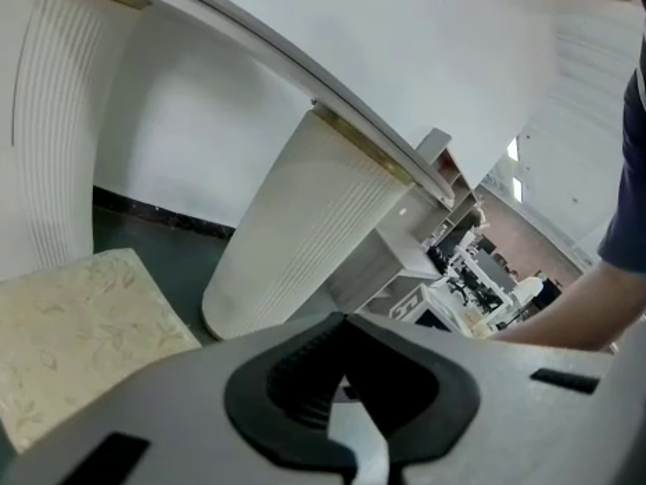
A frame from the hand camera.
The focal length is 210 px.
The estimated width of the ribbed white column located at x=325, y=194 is 0.240 m.
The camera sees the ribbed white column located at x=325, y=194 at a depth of 0.407 m.
